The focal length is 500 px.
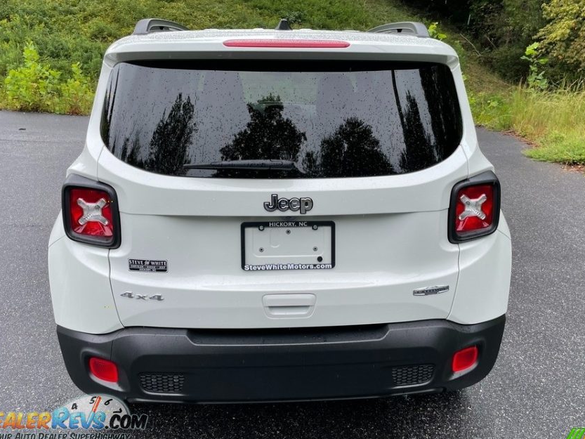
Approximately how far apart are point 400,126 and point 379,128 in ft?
0.29

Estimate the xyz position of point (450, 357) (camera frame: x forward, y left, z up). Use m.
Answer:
(2.04, -0.64, -0.56)

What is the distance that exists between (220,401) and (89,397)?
108cm

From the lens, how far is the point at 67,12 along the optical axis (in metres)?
21.2

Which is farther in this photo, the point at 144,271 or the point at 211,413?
the point at 211,413

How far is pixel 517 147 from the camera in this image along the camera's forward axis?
31.0ft

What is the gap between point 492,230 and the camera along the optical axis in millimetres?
2093

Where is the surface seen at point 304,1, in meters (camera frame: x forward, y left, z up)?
(26.75, -0.64, 11.69)

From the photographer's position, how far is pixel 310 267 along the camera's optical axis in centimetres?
197

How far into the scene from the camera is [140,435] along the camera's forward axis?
8.19 ft

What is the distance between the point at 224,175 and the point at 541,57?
20776 millimetres

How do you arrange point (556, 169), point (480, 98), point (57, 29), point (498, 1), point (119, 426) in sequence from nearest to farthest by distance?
1. point (119, 426)
2. point (556, 169)
3. point (480, 98)
4. point (57, 29)
5. point (498, 1)

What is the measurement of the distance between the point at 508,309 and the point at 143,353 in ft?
9.07

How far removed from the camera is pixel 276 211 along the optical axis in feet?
6.14

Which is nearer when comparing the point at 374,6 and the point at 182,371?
the point at 182,371

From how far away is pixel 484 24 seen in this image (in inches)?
1147

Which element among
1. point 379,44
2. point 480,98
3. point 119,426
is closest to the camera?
point 379,44

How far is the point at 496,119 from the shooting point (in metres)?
11.5

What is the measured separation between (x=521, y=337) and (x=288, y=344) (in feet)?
6.84

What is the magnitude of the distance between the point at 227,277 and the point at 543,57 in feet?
64.6

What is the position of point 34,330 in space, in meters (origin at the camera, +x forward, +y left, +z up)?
(3.38, 1.70, -0.73)

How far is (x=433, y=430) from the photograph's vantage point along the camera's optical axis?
8.24 feet
